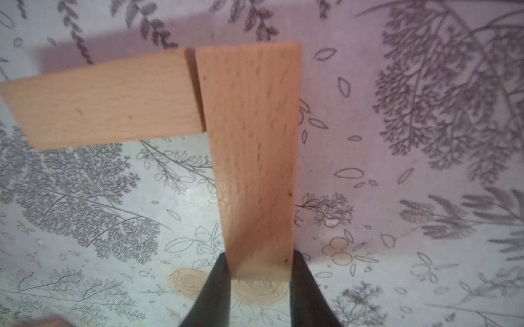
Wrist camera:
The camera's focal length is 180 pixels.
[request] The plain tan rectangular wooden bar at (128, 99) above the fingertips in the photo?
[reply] Yes
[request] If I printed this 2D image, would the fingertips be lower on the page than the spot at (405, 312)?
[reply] No
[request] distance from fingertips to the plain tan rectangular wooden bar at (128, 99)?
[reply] Around 8.9cm
